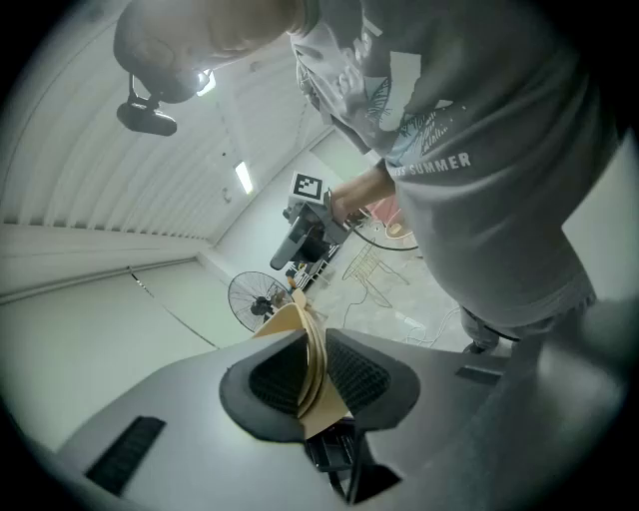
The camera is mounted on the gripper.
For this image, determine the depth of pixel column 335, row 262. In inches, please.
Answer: 131.3
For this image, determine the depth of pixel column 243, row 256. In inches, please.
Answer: 138.4
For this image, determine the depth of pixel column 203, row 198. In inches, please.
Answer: 82.9
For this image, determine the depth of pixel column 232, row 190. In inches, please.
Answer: 107.2
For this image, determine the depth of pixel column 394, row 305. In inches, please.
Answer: 53.3
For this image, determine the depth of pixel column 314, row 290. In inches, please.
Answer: 126.8
